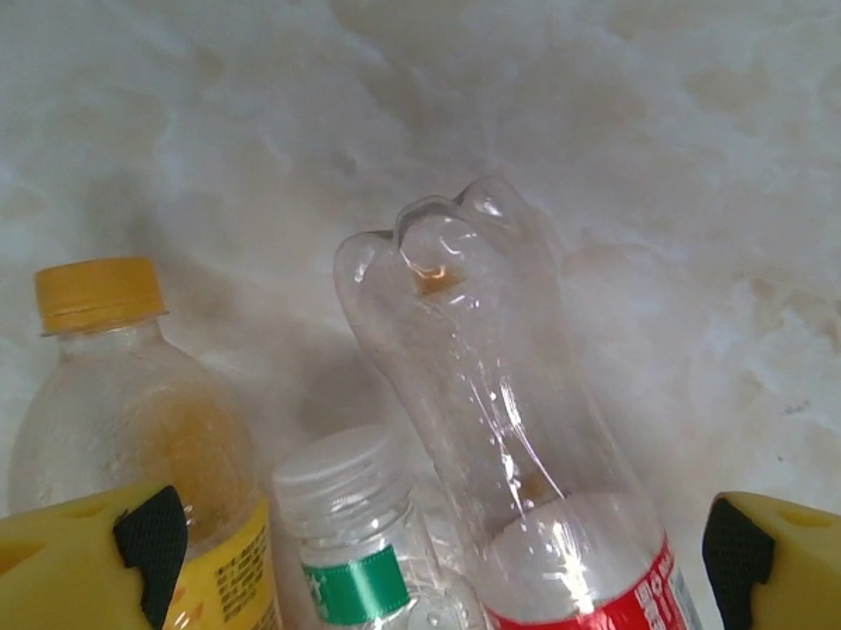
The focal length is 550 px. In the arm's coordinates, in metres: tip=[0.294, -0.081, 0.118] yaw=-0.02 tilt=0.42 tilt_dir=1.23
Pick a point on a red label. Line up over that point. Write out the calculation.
Red label: at (653, 613)
Going straight down, the gripper lands at: (403, 390)
Error right in the image ~ 0.064 m
Error up in the image ~ -0.051 m
Image right, in the arm's axes = (cos(yaw), sin(yaw)) = (cos(-0.02), sin(-0.02)) = (1.000, -0.020)
Image up, in the arm's axes = (-sin(yaw), cos(yaw)) = (0.020, 1.000)
Move = error right * image right + error up * image up = 0.064 * (1.000, -0.020) + (-0.051) * (0.020, 1.000) = (0.063, -0.052) m
Target = tip + move = (0.294, -0.081) + (0.063, -0.052) = (0.357, -0.133) m
Length of the move = sqrt(0.063**2 + (-0.052)**2) = 0.082 m
Lined up before the move (within 0.02 m)? 0.082 >= 0.02, so no
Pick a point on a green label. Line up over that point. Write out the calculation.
Green label: at (357, 592)
Going straight down, the gripper lands at: (403, 390)
Error right in the image ~ -0.016 m
Error up in the image ~ -0.047 m
Image right, in the arm's axes = (cos(yaw), sin(yaw)) = (cos(-0.02), sin(-0.02)) = (1.000, -0.020)
Image up, in the arm's axes = (-sin(yaw), cos(yaw)) = (0.020, 1.000)
Move = error right * image right + error up * image up = -0.016 * (1.000, -0.020) + (-0.047) * (0.020, 1.000) = (-0.017, -0.047) m
Target = tip + move = (0.294, -0.081) + (-0.017, -0.047) = (0.277, -0.128) m
Length of the move = sqrt((-0.017)**2 + (-0.047)**2) = 0.050 m
Lined up before the move (within 0.02 m)? 0.050 >= 0.02, so no
